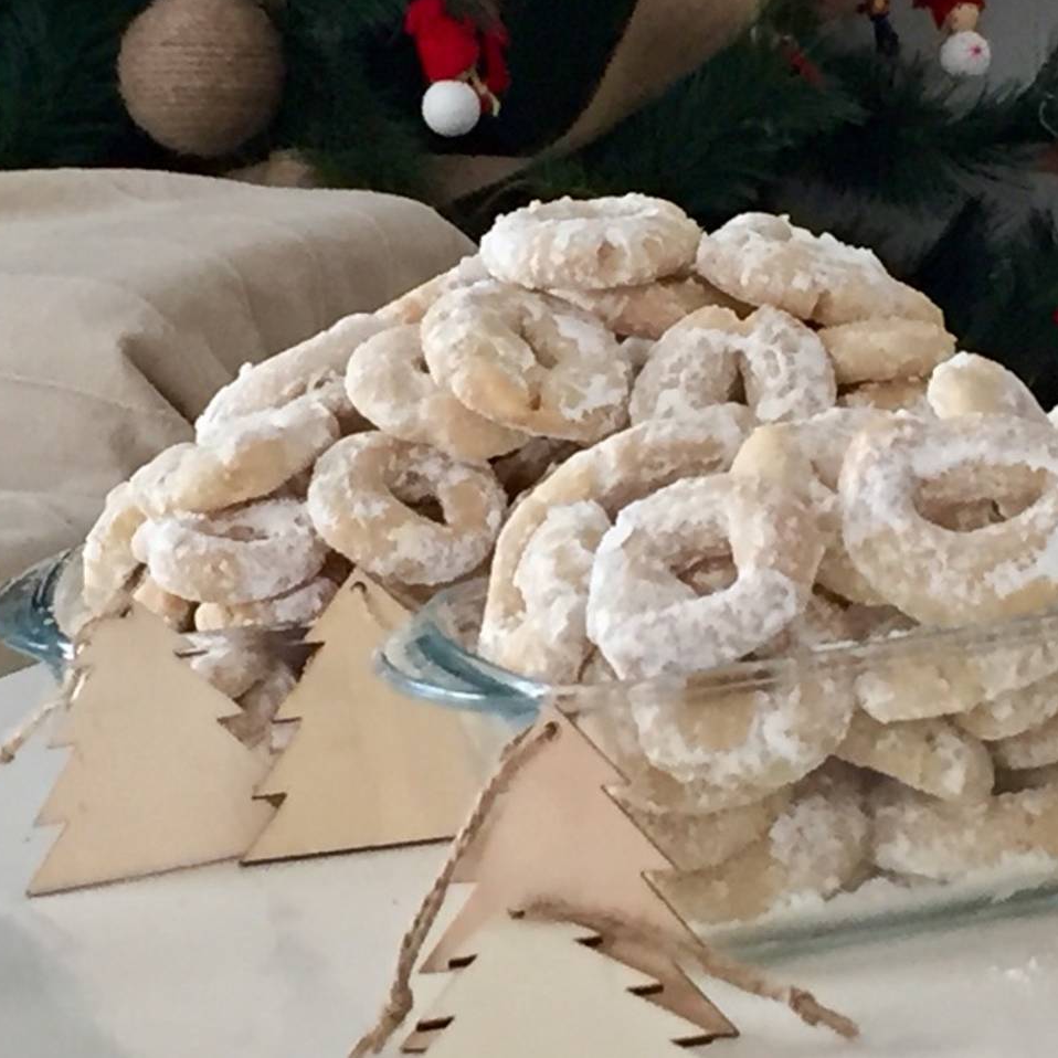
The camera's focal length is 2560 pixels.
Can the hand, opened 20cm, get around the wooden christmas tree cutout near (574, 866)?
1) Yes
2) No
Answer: 1)
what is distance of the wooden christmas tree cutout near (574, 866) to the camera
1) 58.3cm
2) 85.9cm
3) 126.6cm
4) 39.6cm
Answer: 1)
